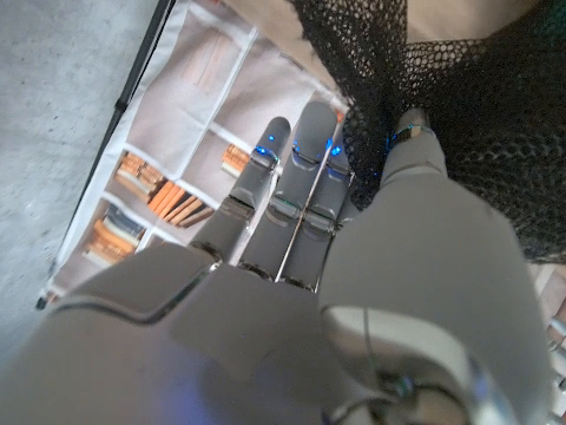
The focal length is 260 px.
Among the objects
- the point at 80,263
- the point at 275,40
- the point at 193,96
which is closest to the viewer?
the point at 275,40

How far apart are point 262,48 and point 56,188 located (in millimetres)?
720

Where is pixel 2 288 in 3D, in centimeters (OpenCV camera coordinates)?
(-88.0, 22.5, 91.1)

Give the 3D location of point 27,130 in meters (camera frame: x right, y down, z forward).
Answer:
(-0.599, -0.177, 0.687)

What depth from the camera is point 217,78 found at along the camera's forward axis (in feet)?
2.14

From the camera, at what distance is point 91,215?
2.475 ft

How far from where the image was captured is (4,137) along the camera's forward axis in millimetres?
655

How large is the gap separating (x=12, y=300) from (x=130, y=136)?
2.445 ft

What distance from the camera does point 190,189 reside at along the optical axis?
27.12 inches

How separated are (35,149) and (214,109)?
469 mm

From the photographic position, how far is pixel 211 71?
2.144ft

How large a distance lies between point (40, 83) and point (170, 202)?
35.2cm

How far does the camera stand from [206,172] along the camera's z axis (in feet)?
2.22

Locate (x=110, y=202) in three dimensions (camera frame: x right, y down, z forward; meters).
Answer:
(-0.451, -0.023, 0.740)

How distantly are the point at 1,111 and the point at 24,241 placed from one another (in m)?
0.42

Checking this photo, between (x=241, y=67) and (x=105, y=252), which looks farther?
(x=105, y=252)

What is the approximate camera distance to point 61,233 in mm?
892

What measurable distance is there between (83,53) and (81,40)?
0.03 metres

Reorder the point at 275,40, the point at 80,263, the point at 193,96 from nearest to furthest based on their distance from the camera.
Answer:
the point at 275,40
the point at 193,96
the point at 80,263

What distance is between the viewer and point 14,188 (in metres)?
0.74

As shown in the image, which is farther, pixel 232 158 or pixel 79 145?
pixel 79 145

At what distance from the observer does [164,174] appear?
699 mm
